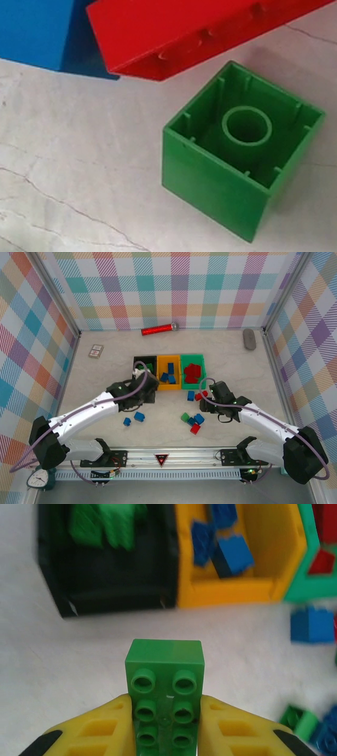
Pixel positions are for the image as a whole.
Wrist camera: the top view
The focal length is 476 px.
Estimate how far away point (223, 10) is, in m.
0.113
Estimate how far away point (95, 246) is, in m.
0.159
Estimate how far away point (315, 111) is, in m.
0.127
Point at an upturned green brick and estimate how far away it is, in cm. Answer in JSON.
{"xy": [243, 147], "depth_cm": 12.0}
